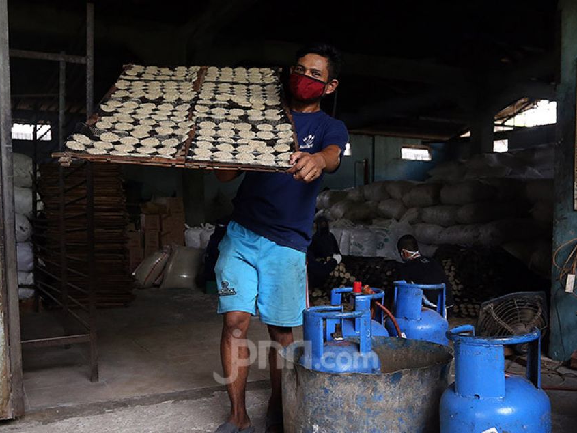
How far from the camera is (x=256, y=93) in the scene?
9.69 feet

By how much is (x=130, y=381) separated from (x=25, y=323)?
2.41 m

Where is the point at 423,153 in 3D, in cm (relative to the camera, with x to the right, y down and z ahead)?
(487, -229, 2034)

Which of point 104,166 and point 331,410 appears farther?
point 104,166

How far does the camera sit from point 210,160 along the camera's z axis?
7.29 feet

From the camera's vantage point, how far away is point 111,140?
2323 mm

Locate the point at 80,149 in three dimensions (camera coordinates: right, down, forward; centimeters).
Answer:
(-81, -26, 215)

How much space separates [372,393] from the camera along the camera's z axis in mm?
2152

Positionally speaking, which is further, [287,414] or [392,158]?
[392,158]

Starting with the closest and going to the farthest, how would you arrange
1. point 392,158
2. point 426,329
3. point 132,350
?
point 426,329 → point 132,350 → point 392,158

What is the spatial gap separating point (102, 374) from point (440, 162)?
1816 centimetres

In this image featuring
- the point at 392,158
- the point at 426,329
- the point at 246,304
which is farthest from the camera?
the point at 392,158

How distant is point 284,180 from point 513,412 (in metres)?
1.38

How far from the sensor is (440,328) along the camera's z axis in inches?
129

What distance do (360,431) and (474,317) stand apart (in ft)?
13.1

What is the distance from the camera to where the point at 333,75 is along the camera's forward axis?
8.96ft

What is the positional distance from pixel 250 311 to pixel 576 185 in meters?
2.69

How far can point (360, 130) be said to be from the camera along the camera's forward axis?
18.4m

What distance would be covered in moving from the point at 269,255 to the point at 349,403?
802 mm

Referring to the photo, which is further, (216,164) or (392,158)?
(392,158)

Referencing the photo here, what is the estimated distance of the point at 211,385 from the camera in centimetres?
346

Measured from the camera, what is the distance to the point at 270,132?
2548 millimetres

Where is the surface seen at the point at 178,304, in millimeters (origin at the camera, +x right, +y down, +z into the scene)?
(-1285, 1024, 6520)
